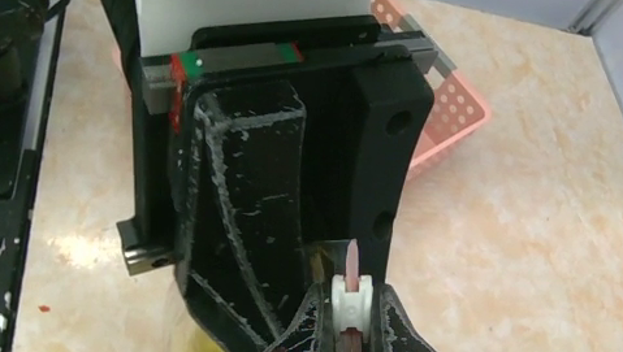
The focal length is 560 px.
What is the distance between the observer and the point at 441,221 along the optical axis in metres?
0.569

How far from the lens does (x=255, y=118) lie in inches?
4.83

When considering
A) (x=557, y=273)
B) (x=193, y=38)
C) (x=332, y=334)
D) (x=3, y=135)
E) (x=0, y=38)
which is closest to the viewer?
(x=332, y=334)

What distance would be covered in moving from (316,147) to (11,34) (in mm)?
338

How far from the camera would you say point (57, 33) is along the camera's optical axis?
55.9cm

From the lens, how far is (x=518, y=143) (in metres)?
0.665

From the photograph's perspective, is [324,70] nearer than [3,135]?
Yes

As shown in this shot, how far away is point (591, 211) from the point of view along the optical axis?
0.640m

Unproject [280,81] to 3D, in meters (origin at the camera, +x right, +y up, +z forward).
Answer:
(-0.007, 0.021, 0.132)

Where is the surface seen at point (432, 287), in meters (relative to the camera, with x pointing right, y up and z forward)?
(0.116, -0.107, 0.524)

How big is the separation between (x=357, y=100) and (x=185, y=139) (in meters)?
0.041

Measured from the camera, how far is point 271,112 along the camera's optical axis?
0.409 ft

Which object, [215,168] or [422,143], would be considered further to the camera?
[422,143]

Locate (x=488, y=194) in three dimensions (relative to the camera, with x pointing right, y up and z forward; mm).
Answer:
(197, -20, 608)

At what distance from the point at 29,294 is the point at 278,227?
1.163 feet

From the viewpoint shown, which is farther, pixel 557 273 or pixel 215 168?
pixel 557 273

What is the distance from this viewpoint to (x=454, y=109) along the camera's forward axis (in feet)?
1.881

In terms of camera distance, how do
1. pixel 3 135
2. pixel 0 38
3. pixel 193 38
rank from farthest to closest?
pixel 3 135
pixel 0 38
pixel 193 38

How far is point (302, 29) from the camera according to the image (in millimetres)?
141

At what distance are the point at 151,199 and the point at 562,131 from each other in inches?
25.55

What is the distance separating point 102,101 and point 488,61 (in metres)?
0.472

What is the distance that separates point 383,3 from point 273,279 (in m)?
0.508

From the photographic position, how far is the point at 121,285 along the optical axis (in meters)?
0.449
